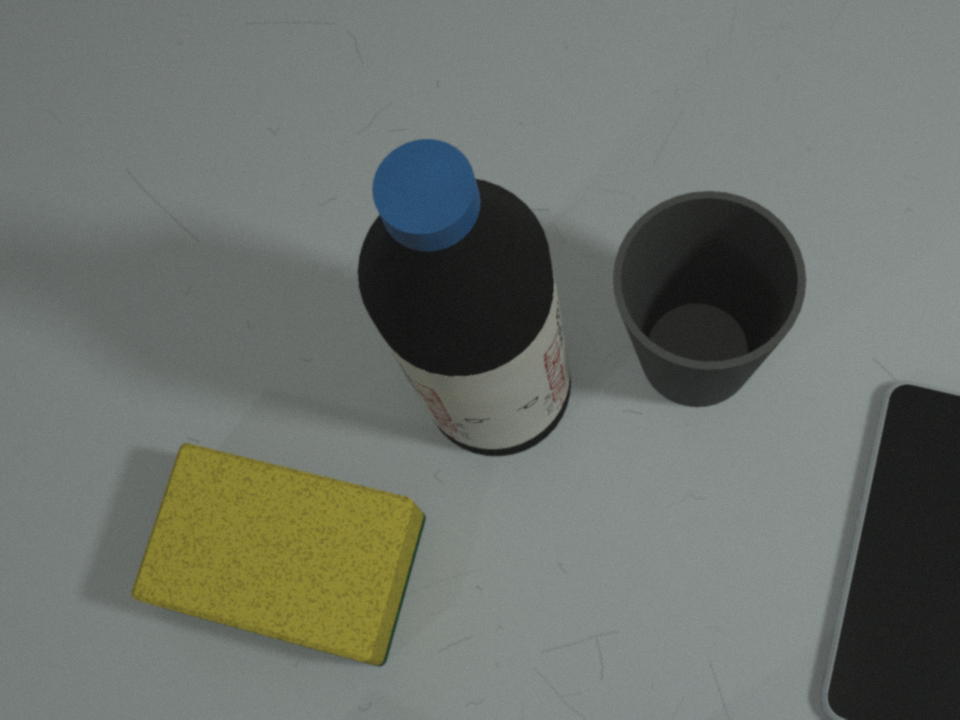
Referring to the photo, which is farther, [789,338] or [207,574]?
[789,338]

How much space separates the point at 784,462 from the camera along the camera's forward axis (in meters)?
0.534

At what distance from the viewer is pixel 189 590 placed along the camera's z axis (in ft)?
1.677

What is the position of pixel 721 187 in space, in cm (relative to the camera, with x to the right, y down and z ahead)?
(11.0, -7.9, 57.4)

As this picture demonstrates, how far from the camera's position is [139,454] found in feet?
1.866

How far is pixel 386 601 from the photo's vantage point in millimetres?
502

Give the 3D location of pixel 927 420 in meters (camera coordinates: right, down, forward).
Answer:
(0.187, 0.025, 0.524)

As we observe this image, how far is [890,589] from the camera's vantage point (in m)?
0.506

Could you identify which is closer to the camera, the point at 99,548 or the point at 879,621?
the point at 879,621

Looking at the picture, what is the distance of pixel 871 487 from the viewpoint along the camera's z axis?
51.9 centimetres

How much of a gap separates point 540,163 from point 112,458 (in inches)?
9.41

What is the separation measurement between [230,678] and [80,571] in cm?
8.5

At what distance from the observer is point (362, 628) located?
0.498m

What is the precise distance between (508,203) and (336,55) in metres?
0.246

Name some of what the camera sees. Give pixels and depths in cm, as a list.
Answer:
- bottle (465, 300): 39.3 cm
- sponge (281, 553): 51.1 cm

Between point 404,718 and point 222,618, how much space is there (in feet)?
0.283

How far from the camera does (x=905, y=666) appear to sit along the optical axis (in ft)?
1.629

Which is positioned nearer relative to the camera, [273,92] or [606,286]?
[606,286]
